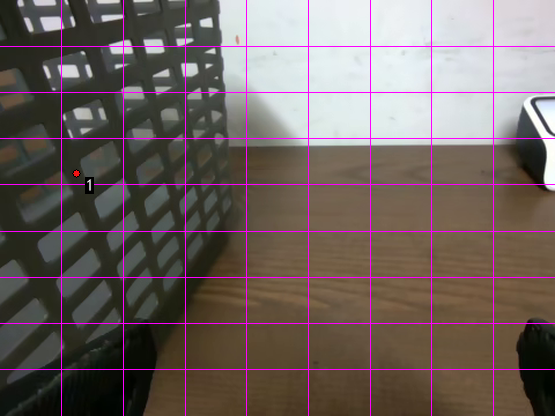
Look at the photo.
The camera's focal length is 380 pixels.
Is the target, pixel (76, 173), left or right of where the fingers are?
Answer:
Left.
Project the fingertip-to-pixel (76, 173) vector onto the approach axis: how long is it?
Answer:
9.9 centimetres.
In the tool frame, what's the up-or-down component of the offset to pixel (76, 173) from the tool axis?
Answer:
Up by 0.8 centimetres.
